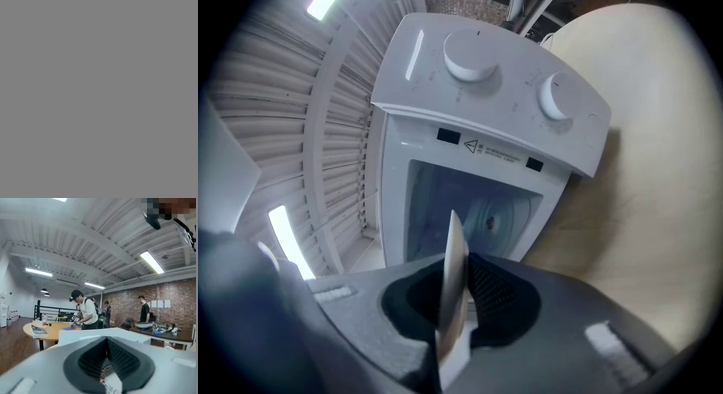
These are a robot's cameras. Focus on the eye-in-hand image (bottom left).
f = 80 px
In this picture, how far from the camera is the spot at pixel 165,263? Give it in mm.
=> approx. 2107 mm
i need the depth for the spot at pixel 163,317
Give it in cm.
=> approx. 218.7 cm
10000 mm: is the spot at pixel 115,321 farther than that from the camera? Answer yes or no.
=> no
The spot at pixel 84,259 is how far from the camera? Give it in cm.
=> approx. 277.5 cm
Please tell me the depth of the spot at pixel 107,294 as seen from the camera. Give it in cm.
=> approx. 528.2 cm
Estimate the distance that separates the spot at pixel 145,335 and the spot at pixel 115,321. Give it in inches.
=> approx. 126.6 in
